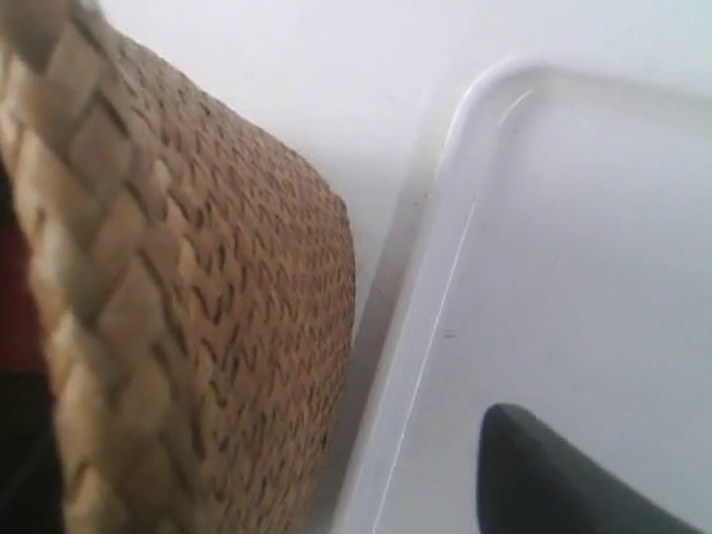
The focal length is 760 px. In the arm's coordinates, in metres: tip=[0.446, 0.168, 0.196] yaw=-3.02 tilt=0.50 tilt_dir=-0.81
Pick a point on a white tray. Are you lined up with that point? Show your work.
White tray: pixel (586, 286)
Spot straight below the gripper: (411, 385)
Offset right in the image: about 0.061 m
Offset up in the image: about 0.040 m
Image right, in the arm's axes = (cos(yaw), sin(yaw)) = (cos(-3.02), sin(-3.02)) = (-0.993, -0.121)
Image up, in the arm's axes = (-sin(yaw), cos(yaw)) = (0.121, -0.993)
Move = offset right * image right + offset up * image up = 0.061 * (-0.993, -0.121) + 0.040 * (0.121, -0.993) = (-0.056, -0.047) m
Goal = tip + move = (0.446, 0.168) + (-0.056, -0.047) = (0.390, 0.121) m
Length of the move = sqrt((-0.056)^2 + (-0.047)^2) = 0.073 m
Lined up (within 0.02 m)? 0.073 >= 0.02, so no
